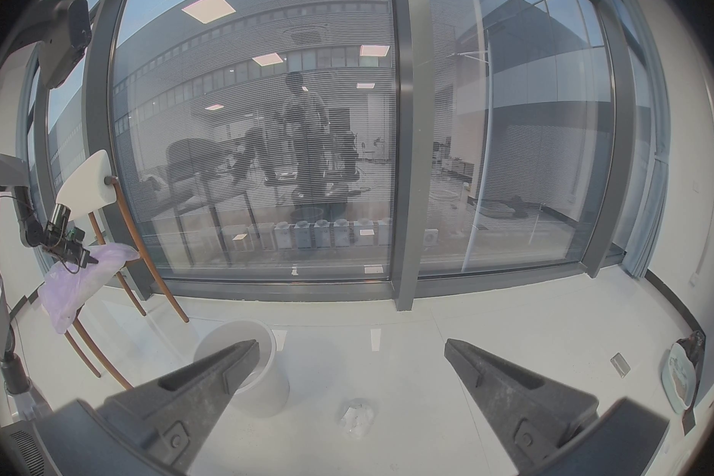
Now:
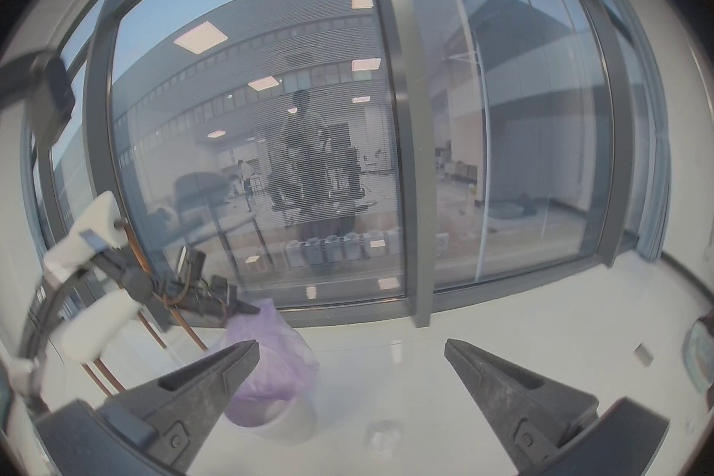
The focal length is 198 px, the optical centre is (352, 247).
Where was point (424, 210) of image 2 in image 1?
[416, 200]
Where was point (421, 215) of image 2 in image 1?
[413, 205]
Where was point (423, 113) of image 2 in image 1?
[425, 104]
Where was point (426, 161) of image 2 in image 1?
[423, 152]
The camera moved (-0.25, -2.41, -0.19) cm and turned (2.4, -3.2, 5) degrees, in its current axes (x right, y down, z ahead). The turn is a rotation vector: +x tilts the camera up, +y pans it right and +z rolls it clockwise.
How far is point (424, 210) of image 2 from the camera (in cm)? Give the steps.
Same point in image 1: (416, 200)
Lens distortion: small
Corrected for the turn = (416, 200) rotated by (-2.4, 3.2, -5) degrees = (424, 202)
Disparity in y = 202 - 210 = -8 px, too small to triangulate
Depth ≈ 57.0 cm
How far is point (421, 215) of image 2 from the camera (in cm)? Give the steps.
Same point in image 1: (413, 205)
Lens distortion: small
Corrected for the turn = (413, 205) rotated by (-2.4, 3.2, -5) degrees = (421, 207)
Disparity in y = 207 - 215 = -8 px, too small to triangulate
Depth ≈ 57.8 cm
